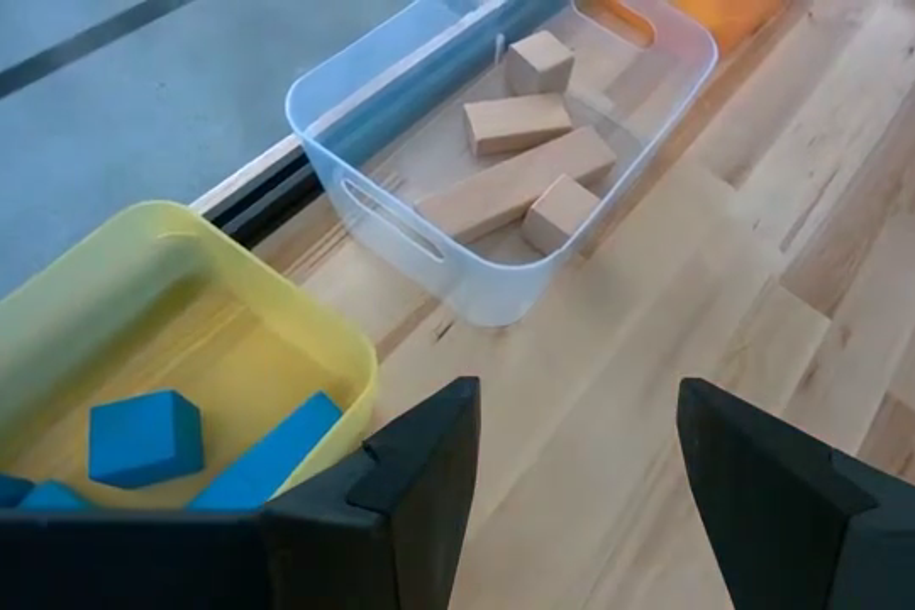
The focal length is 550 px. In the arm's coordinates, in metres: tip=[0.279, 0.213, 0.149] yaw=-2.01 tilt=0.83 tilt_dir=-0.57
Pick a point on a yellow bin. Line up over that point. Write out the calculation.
Yellow bin: pixel (180, 366)
Where the gripper would land: (516, 510)
Offset right in the image ≈ -0.159 m
Offset up in the image ≈ 0.060 m
Image right, in the arm's axes = (cos(yaw), sin(yaw)) = (cos(-2.01), sin(-2.01)) = (-0.425, -0.905)
Image up, in the arm's axes = (-sin(yaw), cos(yaw)) = (0.905, -0.425)
Move = offset right × image right + offset up × image up = -0.159 × (-0.425, -0.905) + 0.060 × (0.905, -0.425) = (0.122, 0.118) m
Target = tip + move = (0.279, 0.213) + (0.122, 0.118) = (0.401, 0.331) m
Distance to move = √(0.122² + 0.118²) = 0.170 m
Lined up before the move (within 0.02 m)? 0.170 ≥ 0.02, so no
